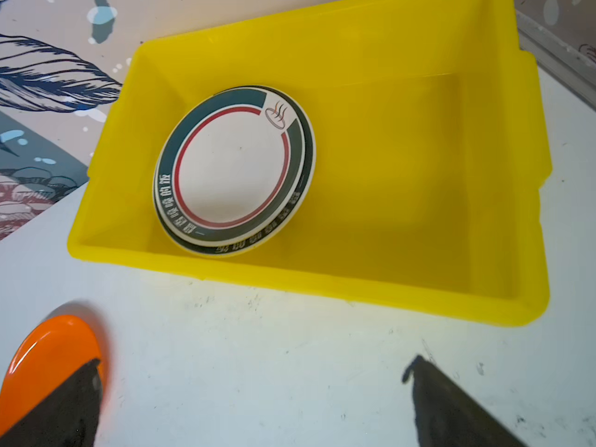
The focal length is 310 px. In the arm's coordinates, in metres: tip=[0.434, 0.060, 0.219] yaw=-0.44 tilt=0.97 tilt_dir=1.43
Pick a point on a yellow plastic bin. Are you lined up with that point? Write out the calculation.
Yellow plastic bin: at (295, 279)
Going straight down, the gripper lands at: (351, 367)
Gap right in the picture ≈ -0.017 m
Gap up in the picture ≈ 0.051 m
Picture right, in the arm's axes = (cos(yaw), sin(yaw)) = (cos(-0.44), sin(-0.44)) = (0.905, -0.426)
Picture up, in the arm's axes = (-sin(yaw), cos(yaw)) = (0.426, 0.905)
Move = gap right × picture right + gap up × picture up = -0.017 × (0.905, -0.426) + 0.051 × (0.426, 0.905) = (0.006, 0.053) m
Target = tip + move = (0.434, 0.060) + (0.006, 0.053) = (0.440, 0.113) m
Distance to move = √(0.006² + 0.053²) = 0.053 m
Lined up (within 0.02 m)? 0.053 ≥ 0.02, so no
